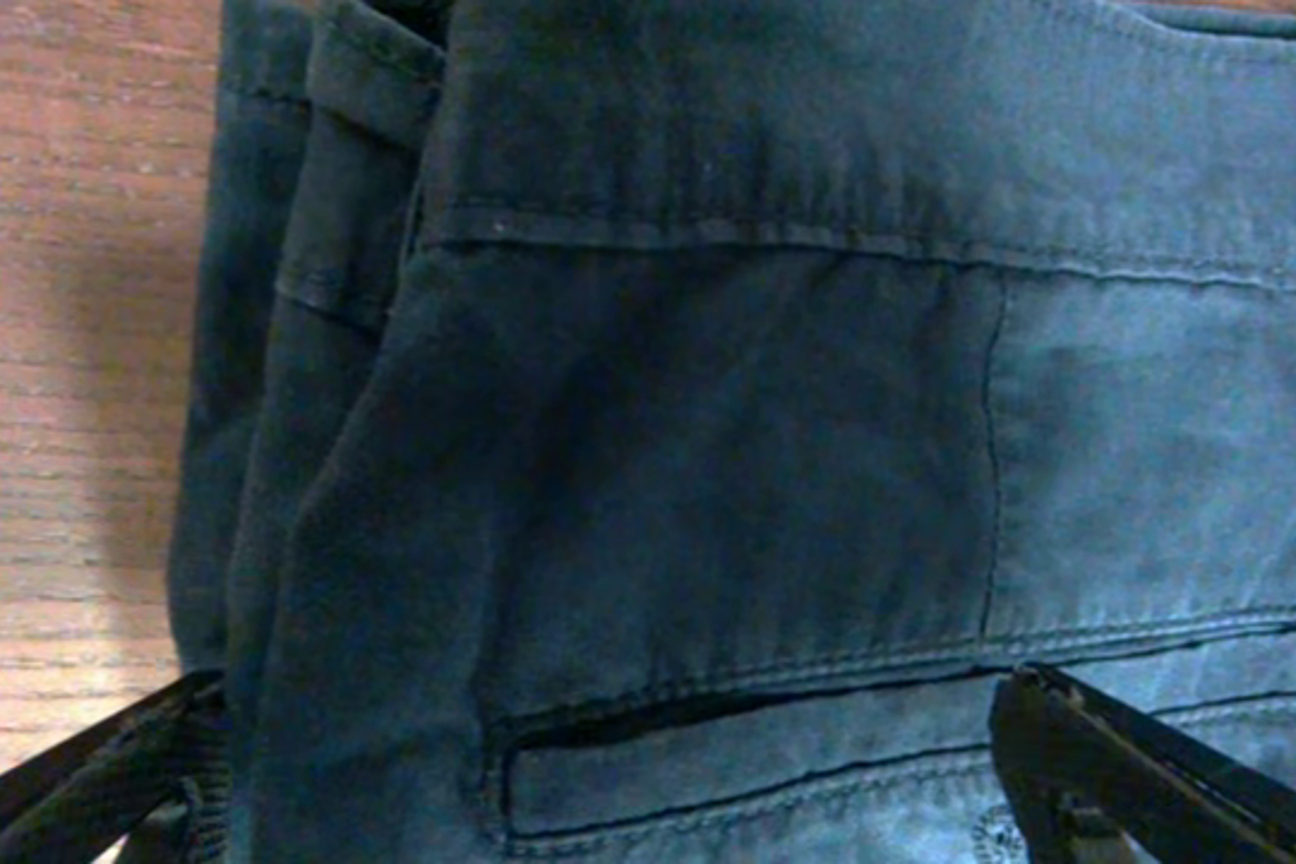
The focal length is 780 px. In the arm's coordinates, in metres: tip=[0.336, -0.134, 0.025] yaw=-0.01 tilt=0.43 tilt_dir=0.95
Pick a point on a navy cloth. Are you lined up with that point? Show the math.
Navy cloth: at (790, 337)
Going straight down, the gripper lands at: (573, 640)
Error right in the picture ≈ 0.039 m
Error up in the picture ≈ 0.046 m
Picture right, in the arm's axes = (cos(yaw), sin(yaw)) = (cos(-0.01), sin(-0.01)) = (1.000, -0.010)
Picture up, in the arm's axes = (-sin(yaw), cos(yaw)) = (0.010, 1.000)
Move = error right × picture right + error up × picture up = 0.039 × (1.000, -0.010) + 0.046 × (0.010, 1.000) = (0.039, 0.046) m
Target = tip + move = (0.336, -0.134) + (0.039, 0.046) = (0.375, -0.088) m
Distance to move = √(0.039² + 0.046²) = 0.060 m
Lined up (within 0.02 m)? 0.060 ≥ 0.02, so no
